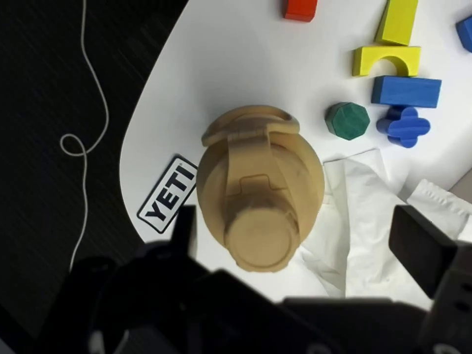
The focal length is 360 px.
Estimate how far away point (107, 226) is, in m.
1.409
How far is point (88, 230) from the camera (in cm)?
142.0
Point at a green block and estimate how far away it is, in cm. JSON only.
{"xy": [347, 121], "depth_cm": 38.8}
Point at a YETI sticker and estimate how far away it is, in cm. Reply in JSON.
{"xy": [175, 186], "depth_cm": 46.4}
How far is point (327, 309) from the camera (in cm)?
9.3
